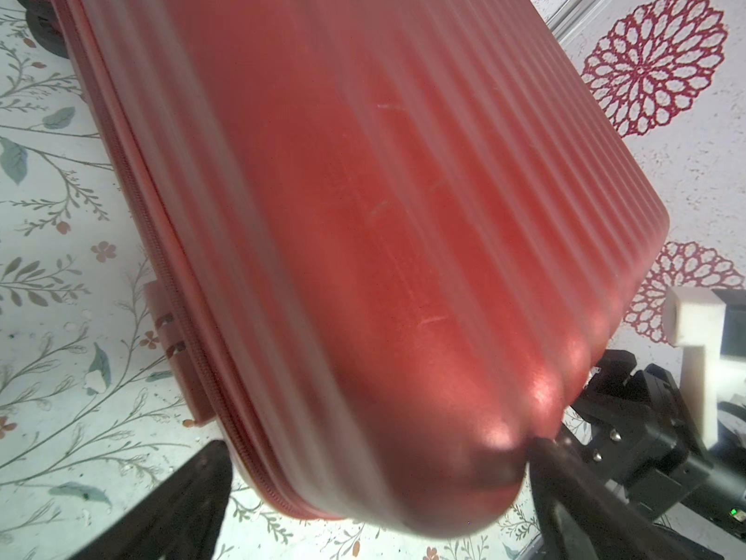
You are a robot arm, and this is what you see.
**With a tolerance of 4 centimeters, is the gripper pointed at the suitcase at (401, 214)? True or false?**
false

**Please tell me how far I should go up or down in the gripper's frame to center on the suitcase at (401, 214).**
up by 2.5 inches

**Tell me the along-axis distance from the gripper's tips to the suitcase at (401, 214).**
around 1.0 inches

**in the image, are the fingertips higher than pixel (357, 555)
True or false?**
true

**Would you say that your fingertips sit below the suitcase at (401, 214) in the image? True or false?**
true

